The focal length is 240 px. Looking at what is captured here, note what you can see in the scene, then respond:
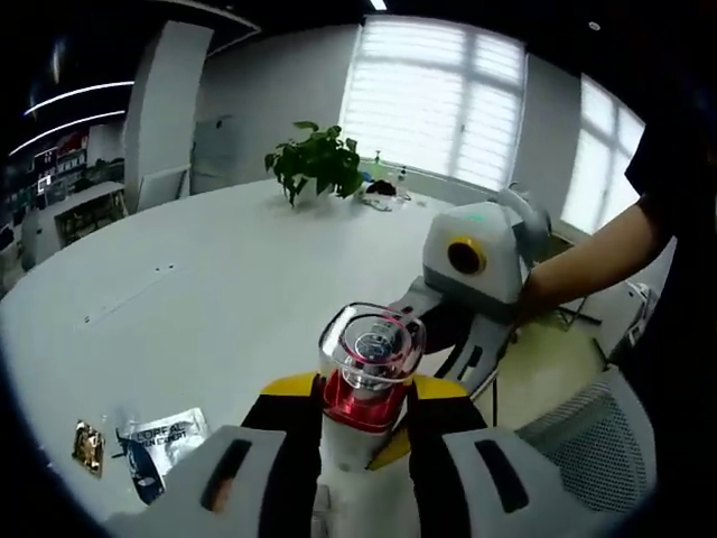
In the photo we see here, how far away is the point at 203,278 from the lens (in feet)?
1.225

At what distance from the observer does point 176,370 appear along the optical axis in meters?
0.202

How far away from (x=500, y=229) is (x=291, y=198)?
826 millimetres

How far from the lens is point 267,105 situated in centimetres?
215.8

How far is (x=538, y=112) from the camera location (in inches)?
57.16

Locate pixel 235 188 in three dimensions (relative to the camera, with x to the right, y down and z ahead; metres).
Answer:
(-0.679, -0.421, 1.073)

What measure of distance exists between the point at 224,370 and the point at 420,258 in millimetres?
532

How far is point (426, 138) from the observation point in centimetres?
198.9

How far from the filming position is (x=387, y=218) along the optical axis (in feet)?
3.035

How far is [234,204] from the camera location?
809 mm

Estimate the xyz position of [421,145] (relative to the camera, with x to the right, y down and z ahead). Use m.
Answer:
(0.561, -1.195, 2.031)

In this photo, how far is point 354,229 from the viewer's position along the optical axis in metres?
0.744

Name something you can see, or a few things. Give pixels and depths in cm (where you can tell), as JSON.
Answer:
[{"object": "potted plant", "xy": [317, 160], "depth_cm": 73.9}, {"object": "white worktop", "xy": [202, 290], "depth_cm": 34.5}, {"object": "sachets", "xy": [156, 439]}, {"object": "tabletop", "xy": [224, 280], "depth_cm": 38.3}]

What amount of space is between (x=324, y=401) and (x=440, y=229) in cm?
11.6

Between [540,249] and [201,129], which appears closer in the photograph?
[540,249]

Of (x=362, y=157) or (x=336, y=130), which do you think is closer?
(x=336, y=130)

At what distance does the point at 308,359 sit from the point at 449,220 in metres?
0.238

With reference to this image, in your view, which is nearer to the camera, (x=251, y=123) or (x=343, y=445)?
(x=343, y=445)
